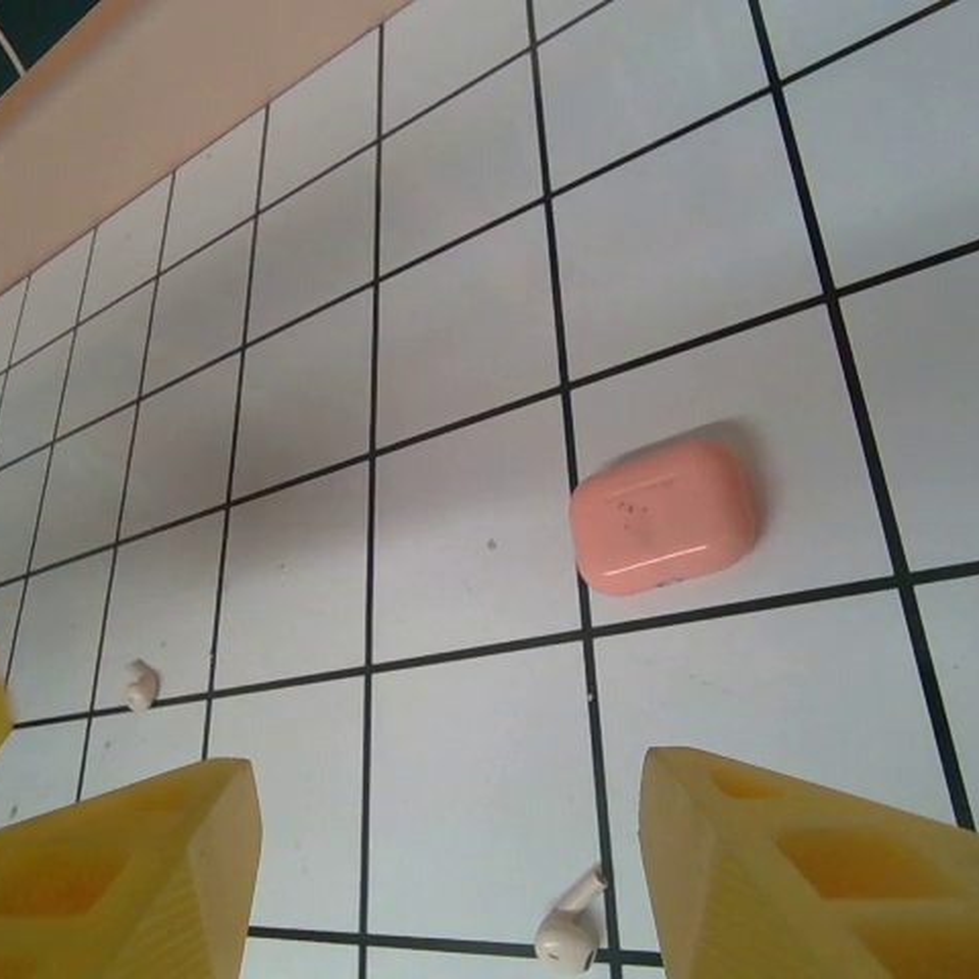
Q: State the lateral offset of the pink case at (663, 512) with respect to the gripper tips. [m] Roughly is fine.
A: 0.07 m to the right
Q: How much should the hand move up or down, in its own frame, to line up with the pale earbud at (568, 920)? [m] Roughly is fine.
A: 0.16 m down
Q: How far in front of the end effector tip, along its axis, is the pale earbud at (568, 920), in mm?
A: 99 mm
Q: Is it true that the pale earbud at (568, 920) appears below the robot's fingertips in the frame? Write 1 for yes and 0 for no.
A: 1
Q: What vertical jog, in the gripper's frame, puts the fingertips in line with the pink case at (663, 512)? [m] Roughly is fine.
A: 0.05 m down
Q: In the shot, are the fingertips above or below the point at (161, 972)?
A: above
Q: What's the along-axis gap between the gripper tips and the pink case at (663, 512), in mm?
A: 162 mm
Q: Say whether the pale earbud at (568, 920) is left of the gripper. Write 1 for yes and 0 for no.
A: 0
